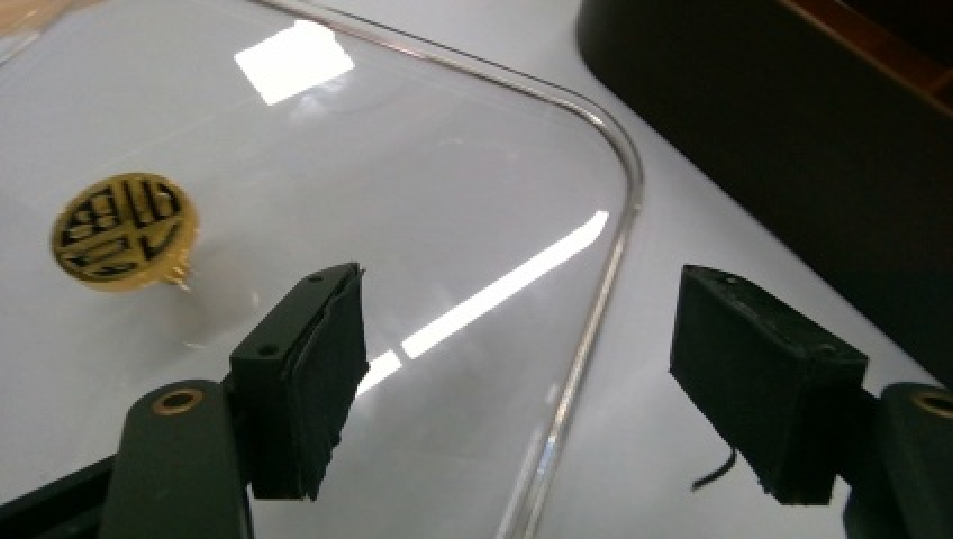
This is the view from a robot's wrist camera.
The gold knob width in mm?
To fit around the gold knob, the fingers should spread 34 mm.

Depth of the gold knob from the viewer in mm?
From the viewpoint of this photo, the gold knob is 122 mm away.

